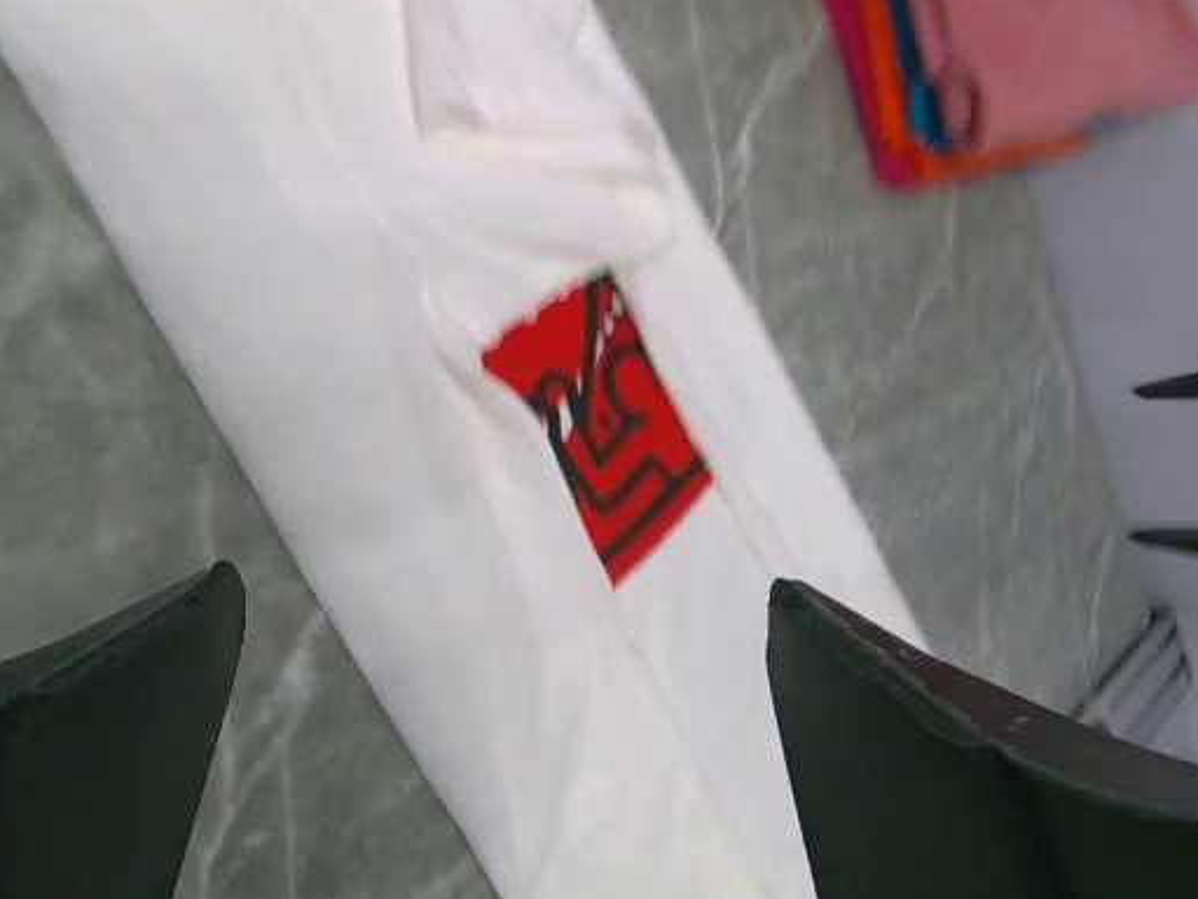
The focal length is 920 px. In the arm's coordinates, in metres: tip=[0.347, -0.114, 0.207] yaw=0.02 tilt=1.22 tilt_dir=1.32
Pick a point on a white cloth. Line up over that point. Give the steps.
White cloth: pixel (356, 139)
Where the gripper would land: (180, 653)
Gap right in the image ≈ 0.041 m
Gap up in the image ≈ 0.199 m
Image right, in the arm's axes = (cos(yaw), sin(yaw)) = (cos(0.02), sin(0.02)) = (1.000, 0.020)
Image up, in the arm's axes = (-sin(yaw), cos(yaw)) = (-0.020, 1.000)
Move = gap right × image right + gap up × image up = 0.041 × (1.000, 0.020) + 0.199 × (-0.020, 1.000) = (0.037, 0.200) m
New position = tip + move = (0.347, -0.114) + (0.037, 0.200) = (0.384, 0.086) m
Distance to move = √(0.037² + 0.200²) = 0.203 m
Lined up already (within 0.02 m)? 0.203 ≥ 0.02, so no
